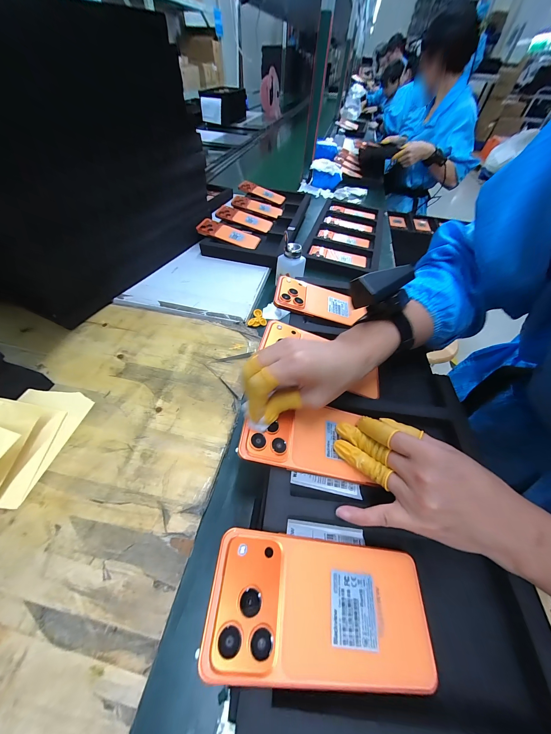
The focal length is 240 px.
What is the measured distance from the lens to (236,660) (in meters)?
0.146

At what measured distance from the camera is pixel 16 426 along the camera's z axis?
12.12 inches

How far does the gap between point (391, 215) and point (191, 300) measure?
3.984 feet

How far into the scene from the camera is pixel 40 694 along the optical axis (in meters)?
0.220

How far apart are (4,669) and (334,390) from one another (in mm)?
406

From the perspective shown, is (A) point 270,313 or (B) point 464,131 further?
(B) point 464,131

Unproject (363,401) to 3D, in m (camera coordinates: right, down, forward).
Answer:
(0.107, 0.042, 0.294)

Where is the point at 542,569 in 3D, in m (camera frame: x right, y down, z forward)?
(0.190, 0.144, 0.172)

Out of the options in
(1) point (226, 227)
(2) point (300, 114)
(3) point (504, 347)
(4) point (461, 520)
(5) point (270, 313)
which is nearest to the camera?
(4) point (461, 520)

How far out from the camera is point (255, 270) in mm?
674

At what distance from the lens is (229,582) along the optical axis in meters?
0.166

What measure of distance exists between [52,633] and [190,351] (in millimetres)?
384

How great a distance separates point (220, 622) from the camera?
15.3 centimetres

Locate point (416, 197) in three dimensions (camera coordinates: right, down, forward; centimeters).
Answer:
(77.4, -93.0, 132.3)

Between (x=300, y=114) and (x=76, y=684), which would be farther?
(x=300, y=114)

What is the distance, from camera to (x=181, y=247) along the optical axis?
666 millimetres

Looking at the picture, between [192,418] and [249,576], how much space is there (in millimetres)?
259

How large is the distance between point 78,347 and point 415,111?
2.605 metres

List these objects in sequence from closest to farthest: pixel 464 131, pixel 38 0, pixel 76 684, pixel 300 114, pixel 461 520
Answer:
pixel 461 520
pixel 76 684
pixel 38 0
pixel 464 131
pixel 300 114

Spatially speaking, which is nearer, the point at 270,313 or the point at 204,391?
the point at 204,391

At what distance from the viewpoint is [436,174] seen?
1.128 m

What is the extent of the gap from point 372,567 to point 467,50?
1.863m

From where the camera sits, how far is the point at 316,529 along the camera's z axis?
0.221 metres
